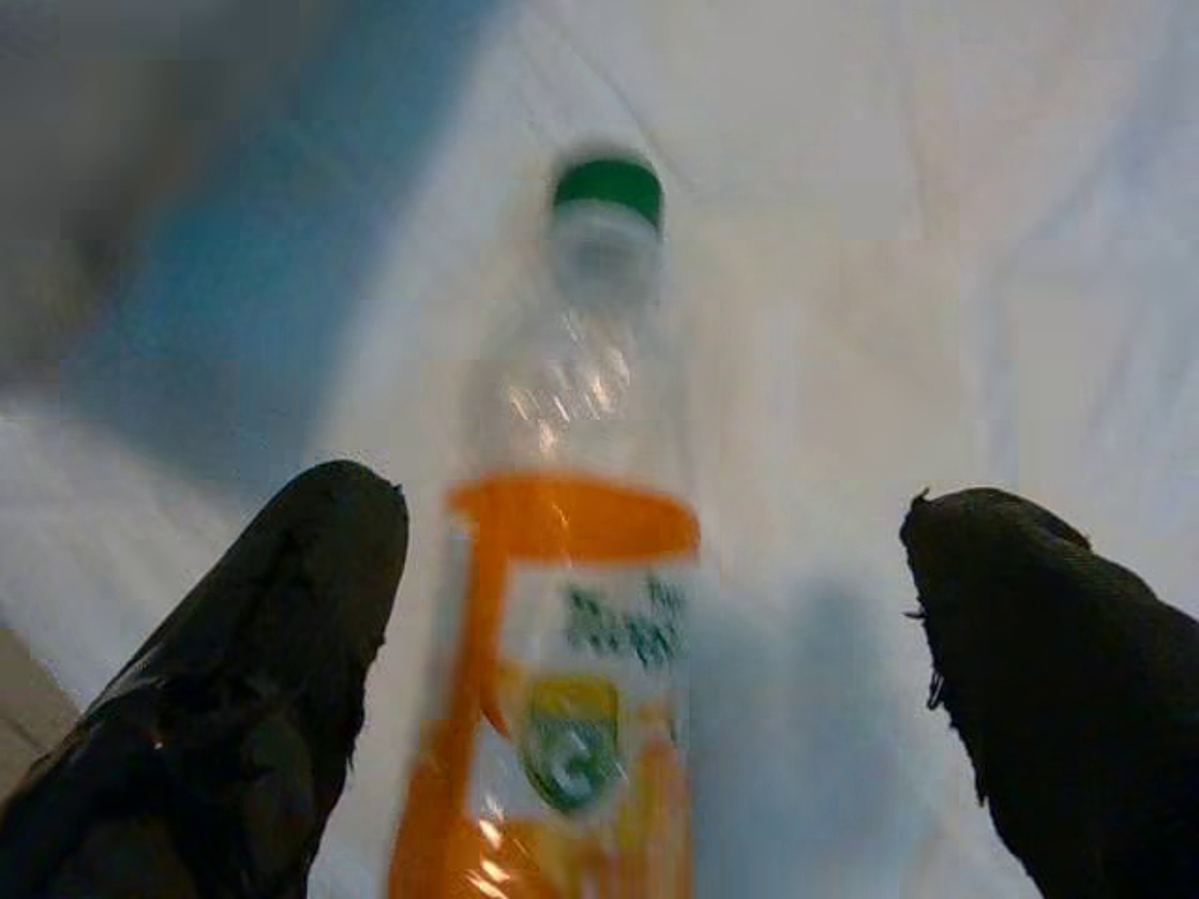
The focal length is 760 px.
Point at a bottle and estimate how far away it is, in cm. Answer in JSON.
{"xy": [547, 787], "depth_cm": 13.1}
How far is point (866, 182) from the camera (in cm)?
20.4
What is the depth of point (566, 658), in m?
0.135
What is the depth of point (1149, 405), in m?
0.190
